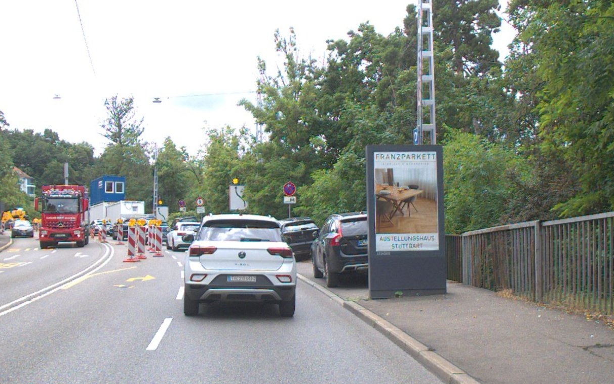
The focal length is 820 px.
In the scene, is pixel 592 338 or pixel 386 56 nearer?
pixel 592 338

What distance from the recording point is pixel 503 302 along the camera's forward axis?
12.7 meters

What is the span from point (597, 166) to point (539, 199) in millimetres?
4826

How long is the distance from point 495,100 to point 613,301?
25.4 metres

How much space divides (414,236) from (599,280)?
4175 millimetres

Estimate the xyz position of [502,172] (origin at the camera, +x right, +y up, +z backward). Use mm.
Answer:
(5560, 530, -23419)

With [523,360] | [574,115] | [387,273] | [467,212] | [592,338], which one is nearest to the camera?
[523,360]

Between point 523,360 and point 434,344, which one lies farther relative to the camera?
point 434,344

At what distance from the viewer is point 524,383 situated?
7022mm

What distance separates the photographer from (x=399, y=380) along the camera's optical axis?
7.89 m

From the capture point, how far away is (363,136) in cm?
3315

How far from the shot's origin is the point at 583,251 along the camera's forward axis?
11.7 m

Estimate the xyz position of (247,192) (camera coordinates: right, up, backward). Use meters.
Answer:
(-3.95, -0.04, -54.25)

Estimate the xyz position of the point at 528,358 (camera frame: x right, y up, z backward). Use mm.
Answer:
(2219, -1583, -8185)

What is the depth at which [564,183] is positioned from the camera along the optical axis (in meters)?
18.0

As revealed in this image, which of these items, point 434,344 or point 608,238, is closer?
point 434,344

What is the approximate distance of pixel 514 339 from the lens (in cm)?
929

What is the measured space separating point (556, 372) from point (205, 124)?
62930mm

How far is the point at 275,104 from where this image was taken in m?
47.4

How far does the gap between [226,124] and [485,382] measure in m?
62.0

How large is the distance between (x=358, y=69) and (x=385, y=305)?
35.9 metres

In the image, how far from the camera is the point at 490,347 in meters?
8.99

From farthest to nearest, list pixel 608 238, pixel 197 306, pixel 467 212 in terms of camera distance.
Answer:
pixel 467 212 > pixel 197 306 > pixel 608 238
